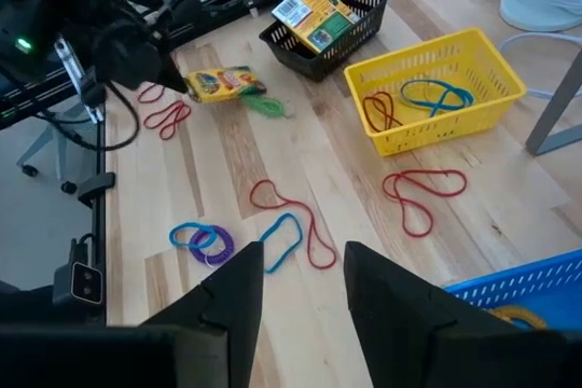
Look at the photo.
Q1. Does moving the blue bin located at <562, 286> to where the black bin located at <315, 65> is mean moving it farther from the camera or closer to the camera?
A1. Farther.

Q2. quick one: does the blue bin located at <562, 286> move right or left to get to the black bin located at <315, 65>?
A2. Left.

Q3. Relative to the photo, should the black bin located at <315, 65> be pushed down or up so it arrives at the blue bin located at <562, 286>?
A3. Down.

